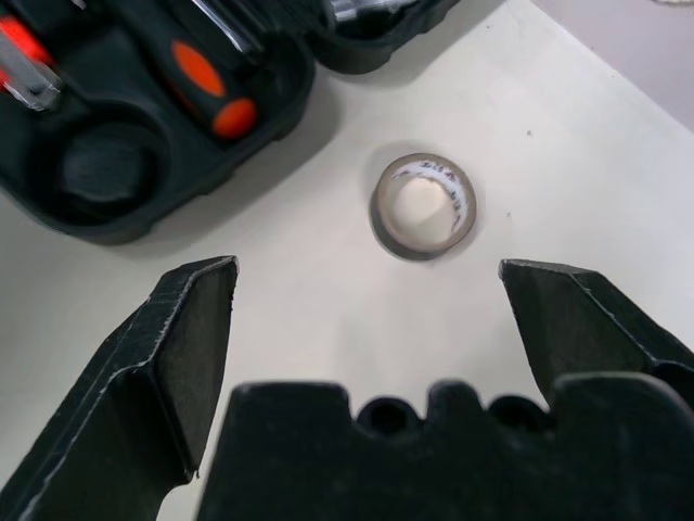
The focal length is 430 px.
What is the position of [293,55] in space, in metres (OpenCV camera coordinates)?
(-0.025, -0.101, 0.214)

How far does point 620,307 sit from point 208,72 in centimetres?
19.8

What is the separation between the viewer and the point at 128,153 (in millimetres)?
198

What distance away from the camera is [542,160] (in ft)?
0.797

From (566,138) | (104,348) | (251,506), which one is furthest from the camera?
(566,138)

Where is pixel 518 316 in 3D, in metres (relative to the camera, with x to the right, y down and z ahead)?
(0.040, 0.013, 0.097)

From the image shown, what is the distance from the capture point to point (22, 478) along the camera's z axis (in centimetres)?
4.8

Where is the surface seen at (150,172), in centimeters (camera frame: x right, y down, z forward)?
(-8.9, -4.0, 19.7)

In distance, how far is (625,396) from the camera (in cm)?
5.0

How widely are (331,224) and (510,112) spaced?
4.97 inches

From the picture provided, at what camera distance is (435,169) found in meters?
0.227

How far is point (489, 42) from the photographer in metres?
0.258

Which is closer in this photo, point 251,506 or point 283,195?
point 251,506

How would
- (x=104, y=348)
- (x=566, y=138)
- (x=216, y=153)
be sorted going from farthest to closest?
1. (x=566, y=138)
2. (x=216, y=153)
3. (x=104, y=348)

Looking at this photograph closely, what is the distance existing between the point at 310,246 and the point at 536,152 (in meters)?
0.140

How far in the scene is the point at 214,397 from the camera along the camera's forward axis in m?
0.081

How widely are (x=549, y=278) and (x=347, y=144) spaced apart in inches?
6.36

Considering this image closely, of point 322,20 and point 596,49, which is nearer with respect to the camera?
point 322,20

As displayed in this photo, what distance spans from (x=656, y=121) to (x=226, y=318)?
0.292 meters

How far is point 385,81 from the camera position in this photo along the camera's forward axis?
239mm

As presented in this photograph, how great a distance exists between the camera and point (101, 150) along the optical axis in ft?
0.646

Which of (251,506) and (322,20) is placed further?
(322,20)

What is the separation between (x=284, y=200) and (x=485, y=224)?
10.6cm
